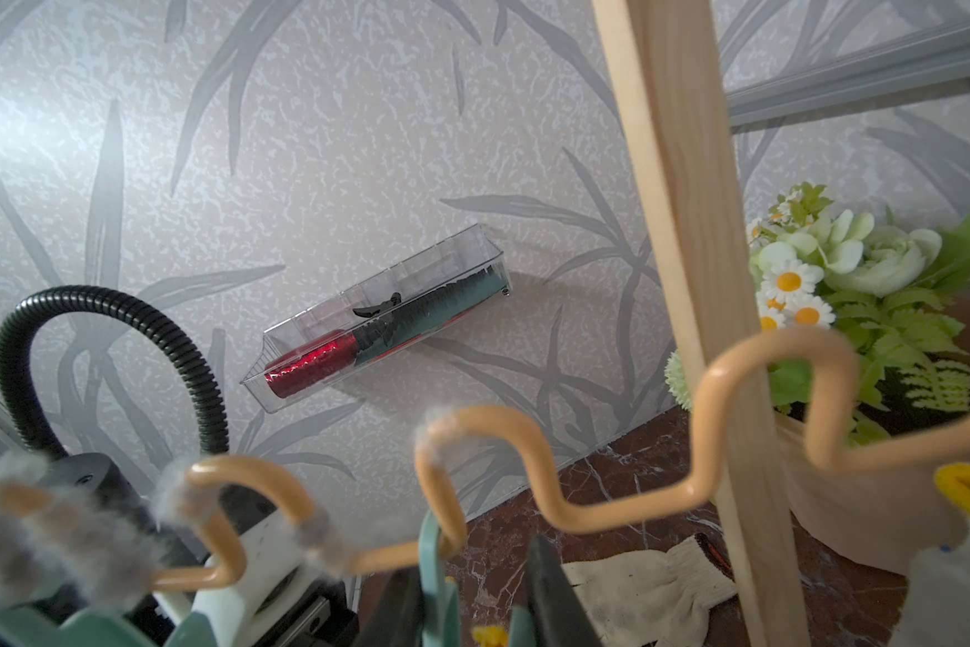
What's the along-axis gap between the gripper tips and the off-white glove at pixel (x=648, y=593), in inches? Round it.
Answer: 8
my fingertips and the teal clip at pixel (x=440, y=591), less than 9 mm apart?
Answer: no
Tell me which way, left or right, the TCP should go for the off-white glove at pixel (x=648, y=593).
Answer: right
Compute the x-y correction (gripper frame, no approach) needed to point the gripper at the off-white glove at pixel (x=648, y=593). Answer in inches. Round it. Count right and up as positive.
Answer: 8, -13
